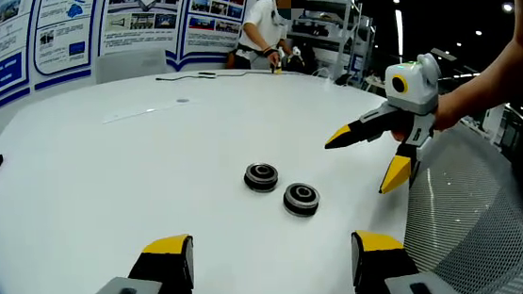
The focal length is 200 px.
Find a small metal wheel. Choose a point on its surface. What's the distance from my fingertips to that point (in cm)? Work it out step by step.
Where the fingertips would meet: pixel (275, 238), depth: about 11.6 cm
Small metal wheel: pixel (259, 177), depth: about 24.8 cm
Forward = object depth - fingertip depth = 24.8 - 11.6 = 13.2 cm
Right of the fingertips: about -1.6 cm
Down from the fingertips: about -1.8 cm
Straight-line distance = sqrt(forward^2 + right^2 + down^2) = sqrt(13.2^2 + (-1.6)^2 + (-1.8)^2) = 13.4 cm
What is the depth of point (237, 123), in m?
0.443
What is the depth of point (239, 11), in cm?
235.7
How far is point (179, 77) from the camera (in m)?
0.863
